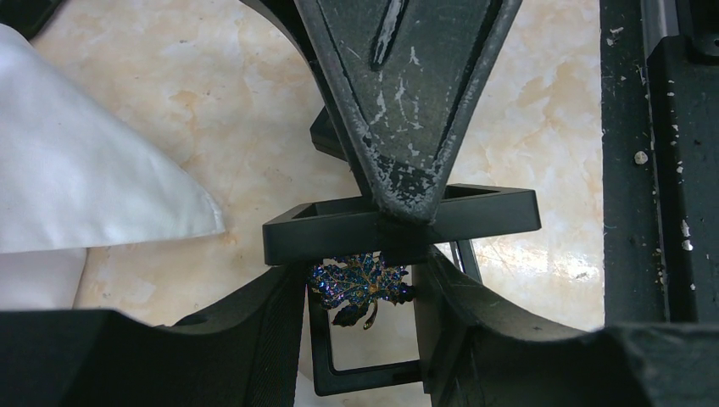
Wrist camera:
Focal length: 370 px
**Question:** How much distance lies between the surface at <91, 266> and the surface at <500, 103>, point to point? (Unit: inches)
**Answer:** 10.6

**Question:** How much distance lies between the surface at <186, 143> and the surface at <443, 278>, point to point? (Unit: inches)
**Answer:** 8.1

**Question:** How much distance lies between the surface at <511, 141> and the surface at <303, 151>, point to point? (Unit: inches)
**Answer:** 5.1

**Question:** From this vantage point, how far off is the surface at <186, 143>? (Unit: inches)
**Answer:** 9.5

